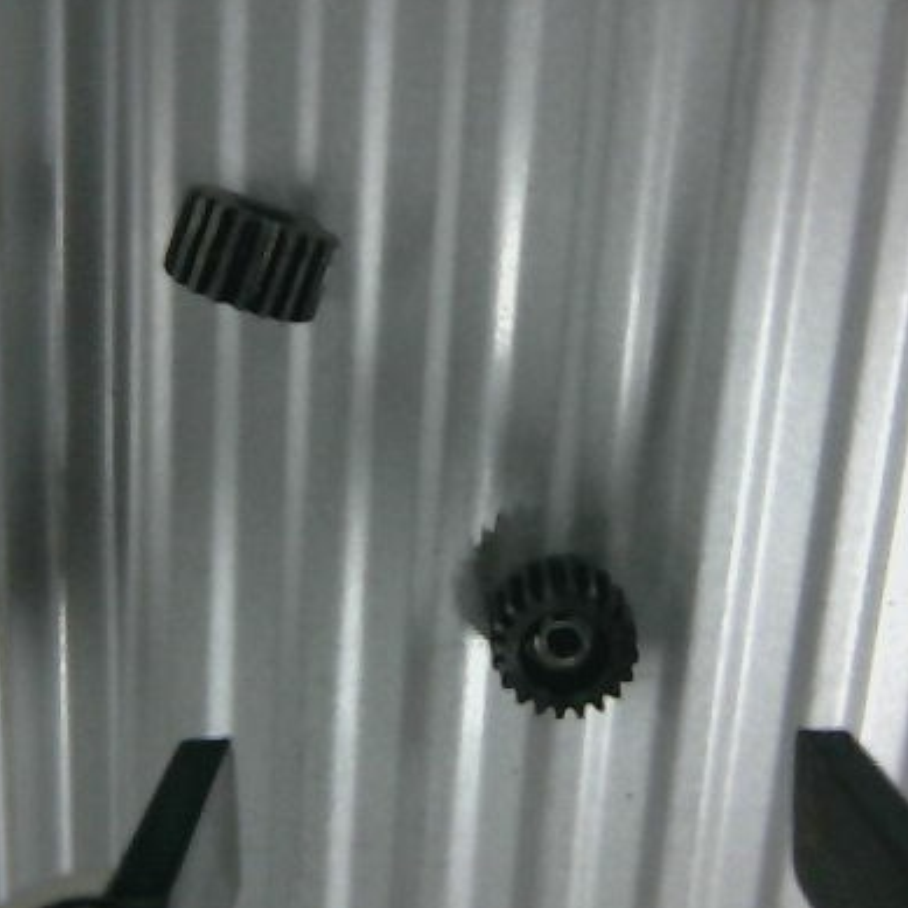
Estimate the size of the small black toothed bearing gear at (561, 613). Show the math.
Physical span ~ 2.2 cm
Edges: (556, 556), (570, 709)
Span in pixels = sqrt((570 - 556)**2 + (709 - 556)**2) = 154 px
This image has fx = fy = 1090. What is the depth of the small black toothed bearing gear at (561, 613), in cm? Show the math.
Depth = focal length * physical span / span in pixels = 1090 * 2.2 / 154 = 15.6 cm
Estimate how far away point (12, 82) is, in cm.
14.7
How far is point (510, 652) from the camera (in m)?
0.159
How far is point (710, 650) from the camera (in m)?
0.170
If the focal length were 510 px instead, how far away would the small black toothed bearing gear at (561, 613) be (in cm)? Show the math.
Depth = focal length * physical span / span in pixels = 510 * 2.2 / 154 = 7.3 cm
